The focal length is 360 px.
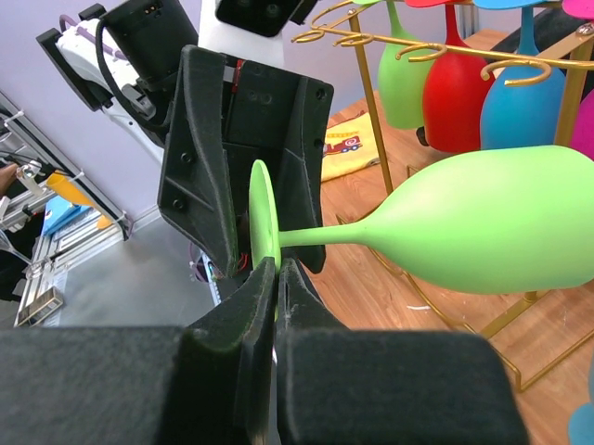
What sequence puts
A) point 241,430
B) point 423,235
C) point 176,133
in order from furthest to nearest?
point 176,133 → point 423,235 → point 241,430

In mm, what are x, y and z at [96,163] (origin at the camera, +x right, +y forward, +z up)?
(-440, 799, 126)

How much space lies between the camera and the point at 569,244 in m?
0.15

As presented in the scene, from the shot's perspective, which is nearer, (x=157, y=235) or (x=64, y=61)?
(x=64, y=61)

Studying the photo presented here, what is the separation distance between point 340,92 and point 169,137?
2.561 feet

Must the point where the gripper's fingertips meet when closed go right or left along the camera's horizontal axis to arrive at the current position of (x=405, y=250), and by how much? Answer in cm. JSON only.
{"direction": "right", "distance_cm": 5.9}

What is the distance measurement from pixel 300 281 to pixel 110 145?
80.5 centimetres

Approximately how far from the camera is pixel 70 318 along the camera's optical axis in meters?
0.75

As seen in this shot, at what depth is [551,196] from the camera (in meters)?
0.15

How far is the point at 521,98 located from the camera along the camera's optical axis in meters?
0.31

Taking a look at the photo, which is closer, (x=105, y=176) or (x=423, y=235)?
(x=423, y=235)

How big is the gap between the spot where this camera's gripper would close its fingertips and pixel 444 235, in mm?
74

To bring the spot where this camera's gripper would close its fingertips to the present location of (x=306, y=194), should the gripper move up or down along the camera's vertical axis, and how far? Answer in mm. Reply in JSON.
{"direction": "up", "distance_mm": 35}

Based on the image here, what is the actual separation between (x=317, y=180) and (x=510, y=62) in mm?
130

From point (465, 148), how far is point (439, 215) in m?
0.28

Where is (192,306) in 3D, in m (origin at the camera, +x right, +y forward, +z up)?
(-0.180, 0.639, -0.153)

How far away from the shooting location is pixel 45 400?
0.03m

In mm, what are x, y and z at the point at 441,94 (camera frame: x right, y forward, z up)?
(156, 379, 133)

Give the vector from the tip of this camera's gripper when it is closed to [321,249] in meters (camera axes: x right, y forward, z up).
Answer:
(0.021, 0.049, 0.003)

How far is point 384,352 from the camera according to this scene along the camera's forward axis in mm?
32

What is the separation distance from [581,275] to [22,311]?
0.99 meters

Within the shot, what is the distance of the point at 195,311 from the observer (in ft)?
2.06

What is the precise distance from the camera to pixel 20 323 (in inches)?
29.89

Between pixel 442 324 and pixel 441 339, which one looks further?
pixel 442 324

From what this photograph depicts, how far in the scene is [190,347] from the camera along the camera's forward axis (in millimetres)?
36

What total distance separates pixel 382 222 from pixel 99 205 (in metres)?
0.84

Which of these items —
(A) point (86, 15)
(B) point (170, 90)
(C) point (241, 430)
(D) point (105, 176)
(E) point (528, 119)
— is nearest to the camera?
(C) point (241, 430)
